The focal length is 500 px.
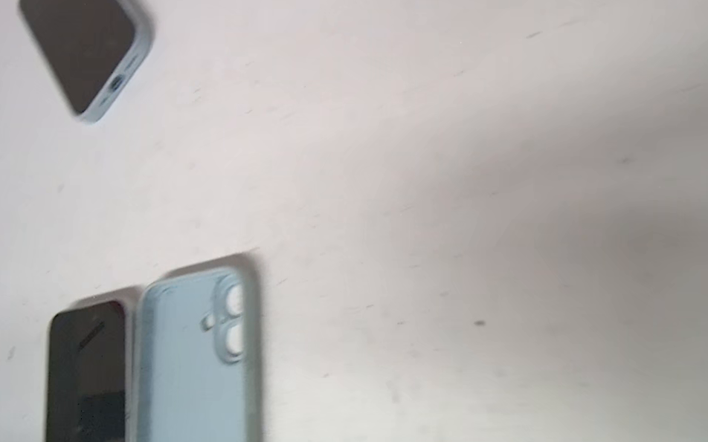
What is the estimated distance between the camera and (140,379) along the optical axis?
26.3cm

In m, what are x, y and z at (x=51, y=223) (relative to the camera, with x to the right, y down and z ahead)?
(-0.201, 0.003, 0.339)

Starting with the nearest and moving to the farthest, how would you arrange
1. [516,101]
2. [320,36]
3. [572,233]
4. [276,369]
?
[572,233] < [516,101] < [276,369] < [320,36]

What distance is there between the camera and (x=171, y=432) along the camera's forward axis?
25.0 centimetres

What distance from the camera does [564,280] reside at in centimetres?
18.3

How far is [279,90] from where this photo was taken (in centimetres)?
27.0

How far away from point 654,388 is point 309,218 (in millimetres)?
154

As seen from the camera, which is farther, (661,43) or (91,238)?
(91,238)

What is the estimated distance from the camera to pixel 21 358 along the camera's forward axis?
322 millimetres

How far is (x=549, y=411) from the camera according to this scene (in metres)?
0.174

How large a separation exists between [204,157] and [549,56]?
183 millimetres

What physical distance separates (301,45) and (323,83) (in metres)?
0.028

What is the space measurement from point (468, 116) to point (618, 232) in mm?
75

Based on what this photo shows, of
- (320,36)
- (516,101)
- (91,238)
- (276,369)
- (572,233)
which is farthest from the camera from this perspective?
(91,238)

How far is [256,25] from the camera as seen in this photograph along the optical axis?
0.948 feet

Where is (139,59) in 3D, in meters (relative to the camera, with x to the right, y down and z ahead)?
(-0.135, -0.095, 0.329)

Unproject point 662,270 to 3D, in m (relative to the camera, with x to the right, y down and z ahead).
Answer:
(0.106, 0.016, 0.169)

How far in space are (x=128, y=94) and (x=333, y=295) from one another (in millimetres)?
201

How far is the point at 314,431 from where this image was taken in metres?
0.214

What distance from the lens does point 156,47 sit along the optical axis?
1.073 ft

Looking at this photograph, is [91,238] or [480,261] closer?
[480,261]

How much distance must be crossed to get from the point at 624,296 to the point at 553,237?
3.1cm
